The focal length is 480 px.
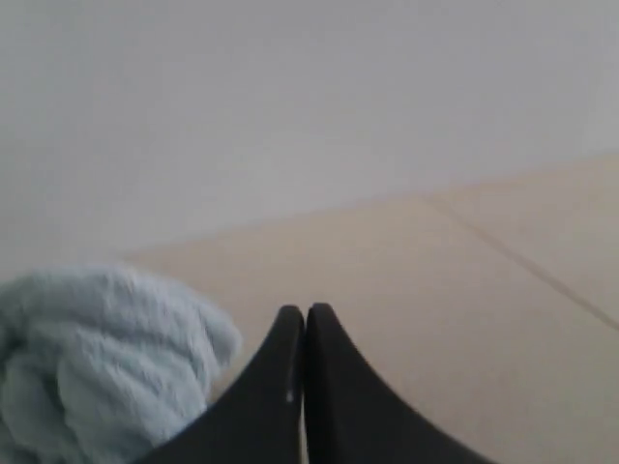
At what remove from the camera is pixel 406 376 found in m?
0.342

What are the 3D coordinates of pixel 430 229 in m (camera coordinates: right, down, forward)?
(0.136, 0.020, 0.527)

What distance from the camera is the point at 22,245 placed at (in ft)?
1.585

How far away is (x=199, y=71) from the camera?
451 mm

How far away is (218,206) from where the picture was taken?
537mm

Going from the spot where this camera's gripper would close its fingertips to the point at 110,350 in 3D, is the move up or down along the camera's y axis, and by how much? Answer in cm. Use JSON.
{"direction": "down", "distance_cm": 3.3}

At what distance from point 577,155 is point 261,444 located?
2.499 feet

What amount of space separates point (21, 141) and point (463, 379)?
419 millimetres

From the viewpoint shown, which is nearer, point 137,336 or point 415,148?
point 137,336

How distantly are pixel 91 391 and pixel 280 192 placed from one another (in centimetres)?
36.3

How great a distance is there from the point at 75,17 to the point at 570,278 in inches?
18.83

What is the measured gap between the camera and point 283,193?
562 mm

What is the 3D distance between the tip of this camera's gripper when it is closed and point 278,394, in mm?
44

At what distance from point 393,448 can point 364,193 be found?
54.9 cm

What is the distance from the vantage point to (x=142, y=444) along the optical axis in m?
0.221

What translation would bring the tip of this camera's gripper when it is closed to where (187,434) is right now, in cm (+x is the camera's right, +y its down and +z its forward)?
(-1.6, -0.2, -5.5)

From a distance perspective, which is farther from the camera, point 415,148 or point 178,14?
point 415,148

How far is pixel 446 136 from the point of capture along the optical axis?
0.609 m

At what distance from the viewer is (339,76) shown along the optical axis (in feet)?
1.665

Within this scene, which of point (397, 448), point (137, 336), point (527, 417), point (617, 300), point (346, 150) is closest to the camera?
point (397, 448)

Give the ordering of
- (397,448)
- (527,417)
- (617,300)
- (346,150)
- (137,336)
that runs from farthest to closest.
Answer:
(346,150)
(617,300)
(527,417)
(137,336)
(397,448)

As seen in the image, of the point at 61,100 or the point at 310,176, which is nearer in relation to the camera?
the point at 61,100

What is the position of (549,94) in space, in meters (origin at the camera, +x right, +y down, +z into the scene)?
(0.318, -0.154, 0.633)

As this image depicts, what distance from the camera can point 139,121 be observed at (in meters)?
0.458

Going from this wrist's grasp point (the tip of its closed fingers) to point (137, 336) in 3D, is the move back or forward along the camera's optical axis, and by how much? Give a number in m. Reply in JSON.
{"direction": "forward", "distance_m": 0.112}

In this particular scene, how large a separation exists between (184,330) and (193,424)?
18.6cm

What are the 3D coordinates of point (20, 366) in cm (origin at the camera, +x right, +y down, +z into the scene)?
(-14.3, 7.8, 24.0)
